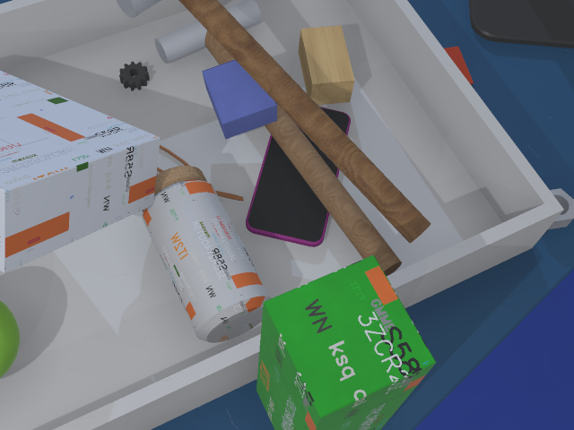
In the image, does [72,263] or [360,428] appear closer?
[360,428]

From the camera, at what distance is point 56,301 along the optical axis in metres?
0.619

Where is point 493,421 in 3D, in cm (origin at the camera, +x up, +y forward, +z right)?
(-36.1, 128.3, 36.1)

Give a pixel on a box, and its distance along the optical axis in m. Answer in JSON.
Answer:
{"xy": [339, 352], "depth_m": 0.408}

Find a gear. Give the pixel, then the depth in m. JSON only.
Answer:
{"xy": [134, 76], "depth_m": 0.720}

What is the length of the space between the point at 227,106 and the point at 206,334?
20.3cm

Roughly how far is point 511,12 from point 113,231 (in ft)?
1.583

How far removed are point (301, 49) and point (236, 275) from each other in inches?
10.88

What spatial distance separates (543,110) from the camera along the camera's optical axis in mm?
747

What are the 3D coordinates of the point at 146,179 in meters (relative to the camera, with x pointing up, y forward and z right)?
(0.028, 0.581, -0.111)

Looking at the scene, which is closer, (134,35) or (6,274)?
(6,274)

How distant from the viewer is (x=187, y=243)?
580 mm

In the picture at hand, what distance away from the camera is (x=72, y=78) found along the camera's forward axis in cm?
72.8

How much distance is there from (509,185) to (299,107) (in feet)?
0.648

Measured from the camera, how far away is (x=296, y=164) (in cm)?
67.7

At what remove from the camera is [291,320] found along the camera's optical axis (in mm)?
416

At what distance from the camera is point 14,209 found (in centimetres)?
46.7

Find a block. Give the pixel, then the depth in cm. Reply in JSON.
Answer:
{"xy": [326, 64], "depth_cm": 71.0}

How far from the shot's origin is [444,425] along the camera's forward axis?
4.181 ft

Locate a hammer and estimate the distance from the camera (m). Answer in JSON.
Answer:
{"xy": [291, 141], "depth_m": 0.679}
